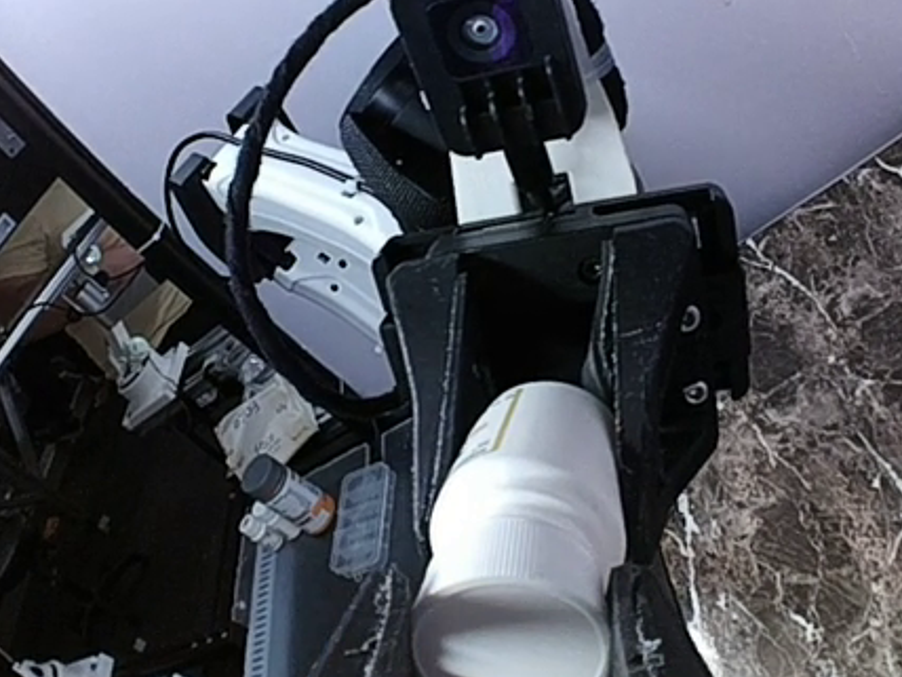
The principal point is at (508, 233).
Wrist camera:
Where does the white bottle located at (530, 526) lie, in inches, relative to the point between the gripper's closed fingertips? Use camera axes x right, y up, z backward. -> (0.1, 0.5, 0.1)
